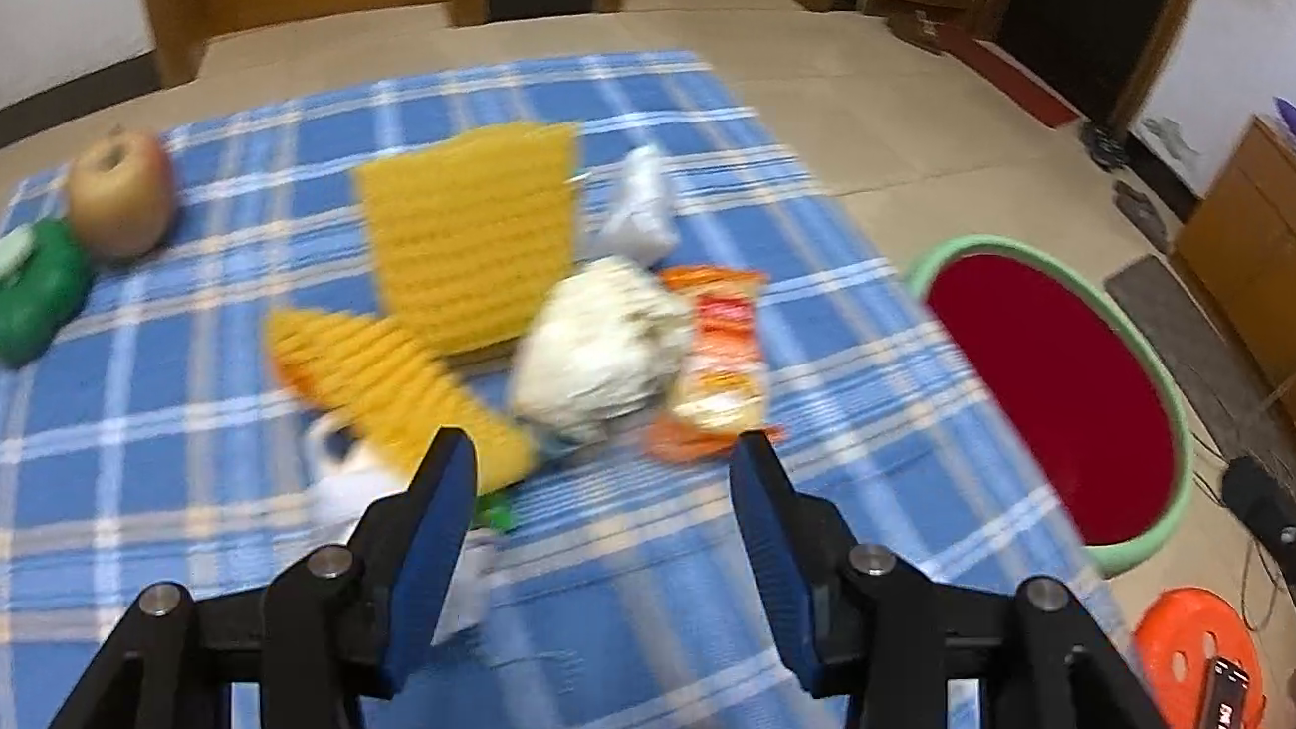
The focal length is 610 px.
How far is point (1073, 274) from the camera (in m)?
0.362
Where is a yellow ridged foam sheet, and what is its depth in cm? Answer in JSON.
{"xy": [474, 239], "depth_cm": 21.3}
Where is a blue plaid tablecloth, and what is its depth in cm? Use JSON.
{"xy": [150, 455], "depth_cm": 19.1}
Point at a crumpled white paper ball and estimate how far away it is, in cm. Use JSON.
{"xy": [603, 349], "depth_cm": 19.0}
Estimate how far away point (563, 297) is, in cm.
20.4
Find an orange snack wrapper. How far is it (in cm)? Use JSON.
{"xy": [718, 364], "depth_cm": 23.2}
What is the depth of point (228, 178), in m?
0.307
